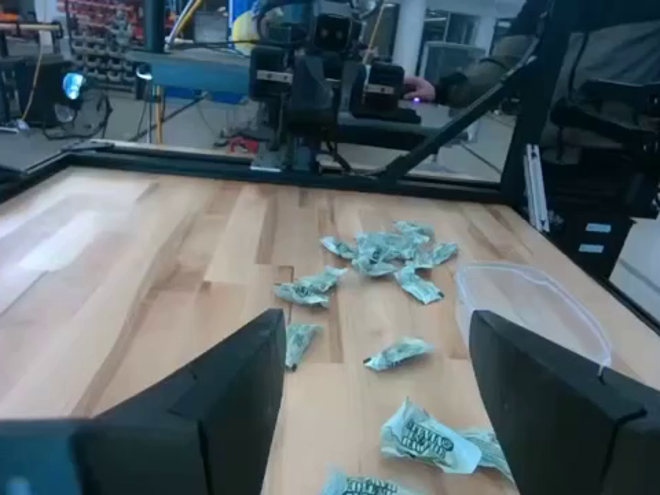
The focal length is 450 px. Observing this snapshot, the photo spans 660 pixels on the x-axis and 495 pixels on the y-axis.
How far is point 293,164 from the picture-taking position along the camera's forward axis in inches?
29.47

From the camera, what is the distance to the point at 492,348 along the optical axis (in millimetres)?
92

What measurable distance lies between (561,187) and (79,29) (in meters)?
4.161

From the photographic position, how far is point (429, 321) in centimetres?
40.9

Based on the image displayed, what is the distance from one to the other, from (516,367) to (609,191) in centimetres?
85.9

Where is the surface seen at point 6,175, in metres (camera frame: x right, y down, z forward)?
(-0.409, -0.091, 0.567)

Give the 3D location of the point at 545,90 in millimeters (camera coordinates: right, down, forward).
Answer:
(346, -253, 706)

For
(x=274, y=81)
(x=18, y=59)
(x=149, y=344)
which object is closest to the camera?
(x=149, y=344)

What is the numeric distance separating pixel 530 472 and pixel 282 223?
0.499m

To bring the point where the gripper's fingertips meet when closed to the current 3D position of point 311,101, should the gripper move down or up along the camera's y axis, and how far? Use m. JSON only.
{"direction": "up", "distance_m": 0.238}

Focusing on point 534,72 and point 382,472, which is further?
point 534,72

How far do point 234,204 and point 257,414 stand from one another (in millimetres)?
537

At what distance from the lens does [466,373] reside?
0.350 m

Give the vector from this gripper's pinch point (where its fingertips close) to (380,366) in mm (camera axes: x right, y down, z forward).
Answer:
(27, 72, 234)

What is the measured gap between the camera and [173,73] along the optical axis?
1030 millimetres

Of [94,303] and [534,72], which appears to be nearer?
[94,303]

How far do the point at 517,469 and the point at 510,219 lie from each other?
637 mm

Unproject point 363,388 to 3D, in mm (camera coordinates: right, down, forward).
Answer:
(25, 104, 325)

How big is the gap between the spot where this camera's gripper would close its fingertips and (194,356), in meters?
0.267

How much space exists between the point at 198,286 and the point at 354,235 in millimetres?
208

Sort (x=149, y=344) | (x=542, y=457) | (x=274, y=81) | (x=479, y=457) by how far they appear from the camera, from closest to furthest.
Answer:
(x=542, y=457) → (x=479, y=457) → (x=149, y=344) → (x=274, y=81)

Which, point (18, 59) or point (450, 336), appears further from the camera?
point (18, 59)

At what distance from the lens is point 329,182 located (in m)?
0.721

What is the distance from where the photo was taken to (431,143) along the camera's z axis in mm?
754

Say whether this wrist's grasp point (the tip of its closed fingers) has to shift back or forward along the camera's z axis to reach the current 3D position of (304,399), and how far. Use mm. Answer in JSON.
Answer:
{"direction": "forward", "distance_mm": 201}

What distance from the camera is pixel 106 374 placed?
0.314 m

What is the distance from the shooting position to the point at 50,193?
0.571 metres
